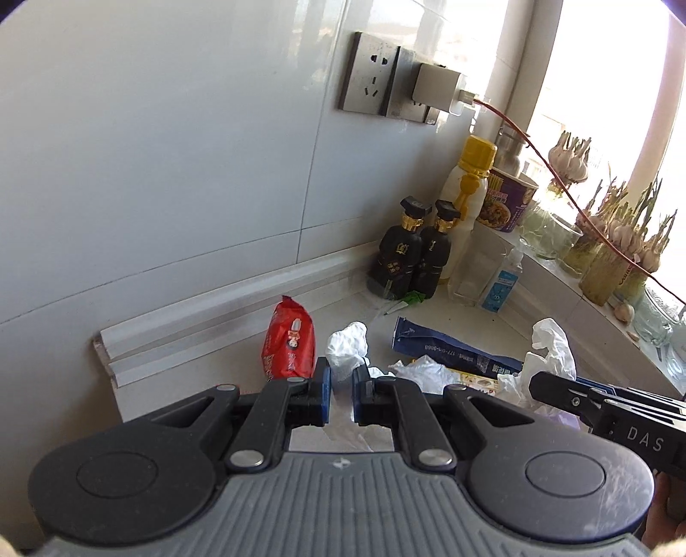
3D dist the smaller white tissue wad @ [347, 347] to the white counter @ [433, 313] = 36.9 centimeters
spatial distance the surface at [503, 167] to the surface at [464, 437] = 54.5 centimeters
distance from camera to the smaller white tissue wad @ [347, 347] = 13.8 centimeters
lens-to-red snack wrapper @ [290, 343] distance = 31.0 centimeters
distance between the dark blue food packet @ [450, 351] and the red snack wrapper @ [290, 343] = 19.4 centimeters
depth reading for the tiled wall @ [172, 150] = 21.2 centimeters
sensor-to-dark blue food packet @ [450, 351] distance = 36.2 centimeters
